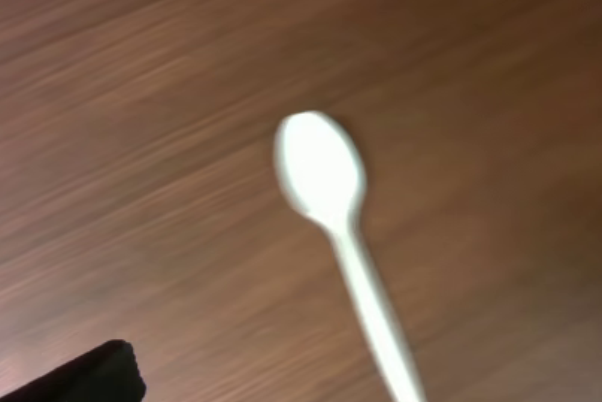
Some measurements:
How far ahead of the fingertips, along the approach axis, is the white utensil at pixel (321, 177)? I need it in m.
roughly 0.170 m
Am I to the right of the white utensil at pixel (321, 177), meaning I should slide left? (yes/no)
yes
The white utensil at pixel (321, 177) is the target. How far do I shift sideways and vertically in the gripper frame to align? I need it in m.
left: 0.028 m; down: 0.032 m
